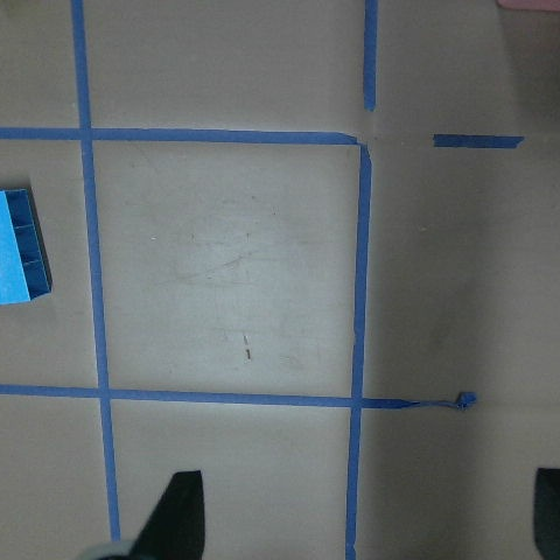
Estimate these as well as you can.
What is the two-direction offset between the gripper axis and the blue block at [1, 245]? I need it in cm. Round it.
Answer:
Left by 30 cm, up by 5 cm
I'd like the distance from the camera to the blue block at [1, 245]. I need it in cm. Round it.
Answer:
About 46 cm
